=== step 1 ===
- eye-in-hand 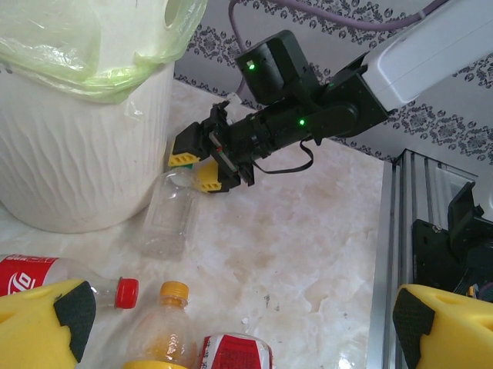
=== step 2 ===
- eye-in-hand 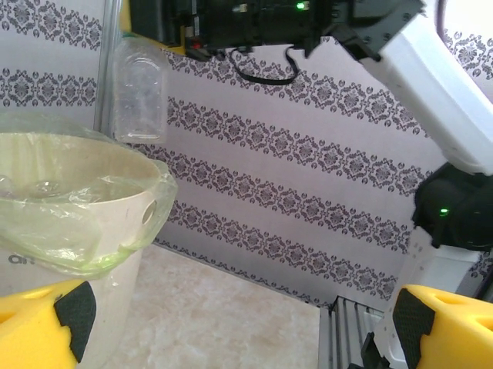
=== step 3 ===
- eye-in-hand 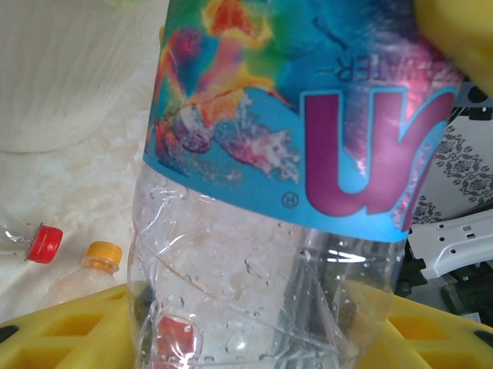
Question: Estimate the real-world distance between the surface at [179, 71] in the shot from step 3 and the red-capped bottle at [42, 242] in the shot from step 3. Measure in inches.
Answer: 9.5 in

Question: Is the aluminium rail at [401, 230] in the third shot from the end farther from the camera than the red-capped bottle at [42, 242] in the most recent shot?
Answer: yes

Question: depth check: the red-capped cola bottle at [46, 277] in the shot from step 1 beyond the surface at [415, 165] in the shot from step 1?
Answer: no

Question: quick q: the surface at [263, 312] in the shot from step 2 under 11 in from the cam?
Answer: no

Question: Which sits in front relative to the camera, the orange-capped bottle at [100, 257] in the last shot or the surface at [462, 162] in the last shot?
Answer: the orange-capped bottle at [100, 257] in the last shot

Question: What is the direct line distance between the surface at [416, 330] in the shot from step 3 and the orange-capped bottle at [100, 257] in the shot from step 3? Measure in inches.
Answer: 10.0 in

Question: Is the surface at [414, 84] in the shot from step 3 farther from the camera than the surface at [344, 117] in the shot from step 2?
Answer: no

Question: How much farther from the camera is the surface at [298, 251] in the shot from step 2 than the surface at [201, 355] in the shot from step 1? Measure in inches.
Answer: 19.8 in

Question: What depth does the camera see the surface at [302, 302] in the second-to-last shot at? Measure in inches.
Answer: 28.2 in

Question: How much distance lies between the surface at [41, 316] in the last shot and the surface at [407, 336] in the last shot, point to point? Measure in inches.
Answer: 3.3 in

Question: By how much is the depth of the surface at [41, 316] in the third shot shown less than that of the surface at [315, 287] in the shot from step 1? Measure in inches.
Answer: 12.8 in

